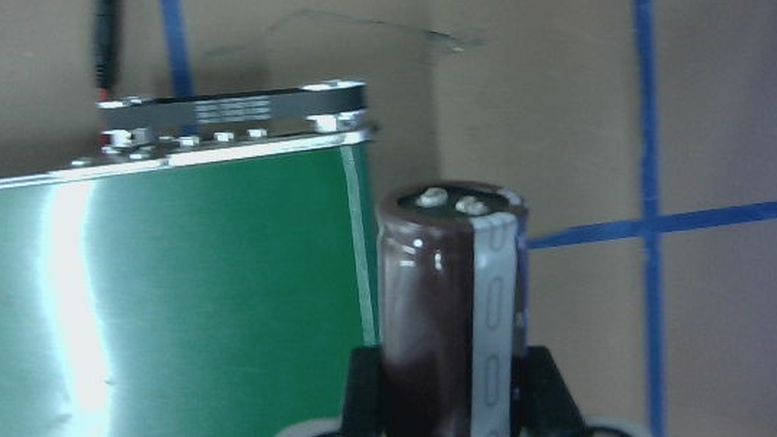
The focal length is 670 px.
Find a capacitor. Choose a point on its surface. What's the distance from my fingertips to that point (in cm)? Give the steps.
Where the fingertips would meet: pixel (448, 387), depth ~ 16.0 cm
Capacitor: pixel (450, 235), depth ~ 12.8 cm
Forward = object depth - fingertip depth = 12.8 - 16.0 = -3.2 cm
Right of the fingertips ~ -0.2 cm
Down from the fingertips ~ -4.1 cm
Total distance = sqrt(forward**2 + right**2 + down**2) = sqrt((-3.2)**2 + (-0.2)**2 + (-4.1)**2) = 5.2 cm
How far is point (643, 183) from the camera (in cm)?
34.8
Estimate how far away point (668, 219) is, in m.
0.352
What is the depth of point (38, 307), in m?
0.286
